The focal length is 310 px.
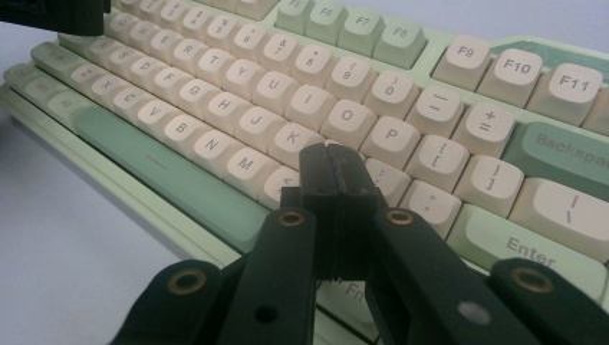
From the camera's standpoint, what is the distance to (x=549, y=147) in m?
0.103

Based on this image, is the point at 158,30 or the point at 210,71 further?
the point at 158,30

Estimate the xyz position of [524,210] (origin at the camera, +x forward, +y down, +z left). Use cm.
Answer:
(9.9, 1.2, -7.1)

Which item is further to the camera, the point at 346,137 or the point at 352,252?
the point at 346,137

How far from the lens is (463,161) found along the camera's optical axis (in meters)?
0.110

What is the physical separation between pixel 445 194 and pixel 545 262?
33 millimetres

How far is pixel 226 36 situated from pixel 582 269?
167 millimetres

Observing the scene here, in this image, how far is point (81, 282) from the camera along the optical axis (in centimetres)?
13.9

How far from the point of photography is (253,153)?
0.125 meters

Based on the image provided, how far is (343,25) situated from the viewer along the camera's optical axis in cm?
14.4

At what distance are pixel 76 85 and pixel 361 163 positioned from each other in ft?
0.528

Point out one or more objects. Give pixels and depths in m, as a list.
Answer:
- space bar [168, 176]: 0.127 m

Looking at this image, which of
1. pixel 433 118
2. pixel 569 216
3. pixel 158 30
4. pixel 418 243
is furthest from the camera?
pixel 158 30

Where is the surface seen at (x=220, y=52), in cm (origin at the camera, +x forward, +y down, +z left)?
(15.4, -6.0, 4.1)

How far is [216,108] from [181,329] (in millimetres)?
107

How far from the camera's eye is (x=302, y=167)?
0.298ft

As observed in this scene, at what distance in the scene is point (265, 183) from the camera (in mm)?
117

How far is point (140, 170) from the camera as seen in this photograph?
0.430ft
